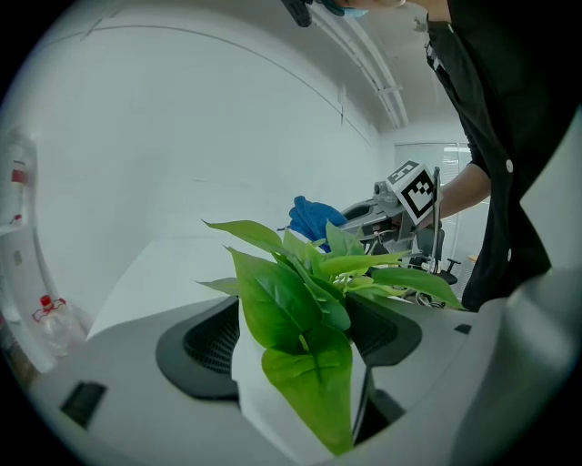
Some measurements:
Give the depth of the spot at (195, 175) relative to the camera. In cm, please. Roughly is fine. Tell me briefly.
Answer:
From the viewpoint of this photo, the spot at (195, 175) is 63 cm away.
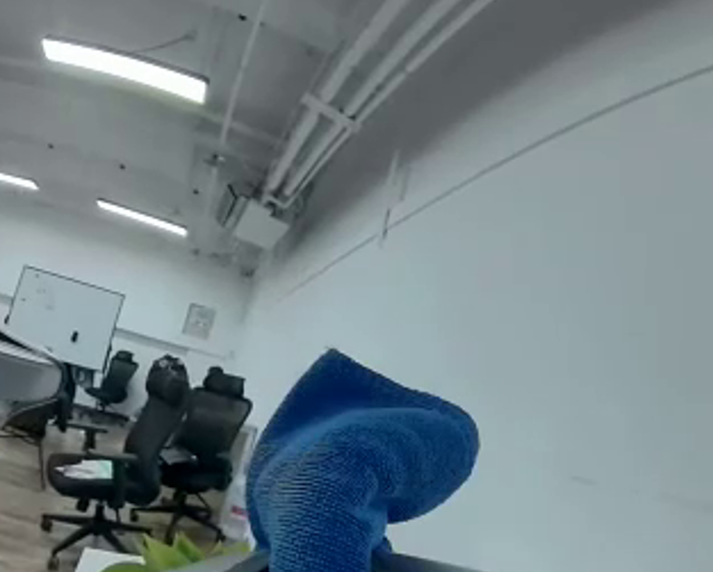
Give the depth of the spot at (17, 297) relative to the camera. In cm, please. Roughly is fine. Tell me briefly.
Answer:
From the viewpoint of this photo, the spot at (17, 297) is 289 cm away.
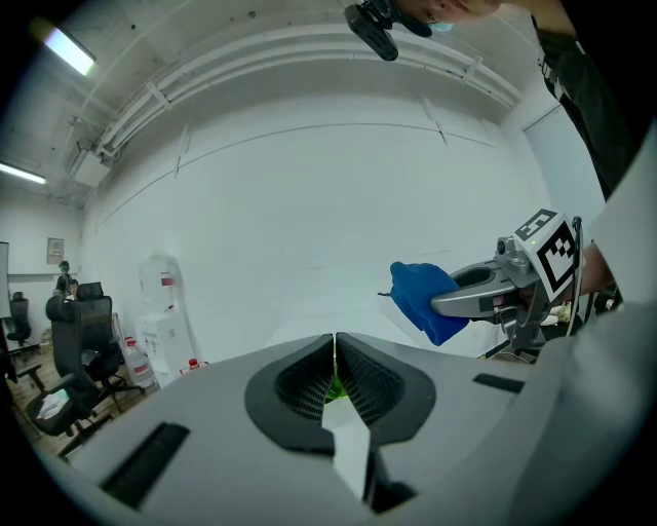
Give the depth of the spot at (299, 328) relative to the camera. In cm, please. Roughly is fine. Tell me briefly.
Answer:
From the viewpoint of this photo, the spot at (299, 328) is 98 cm away.
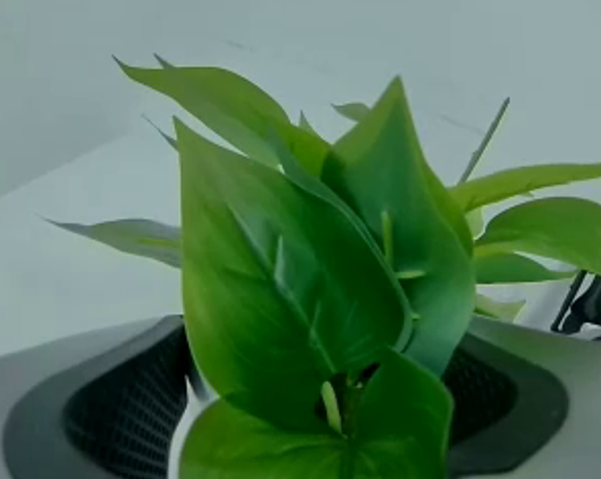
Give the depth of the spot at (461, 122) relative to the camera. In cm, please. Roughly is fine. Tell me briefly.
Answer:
From the viewpoint of this photo, the spot at (461, 122) is 99 cm away.
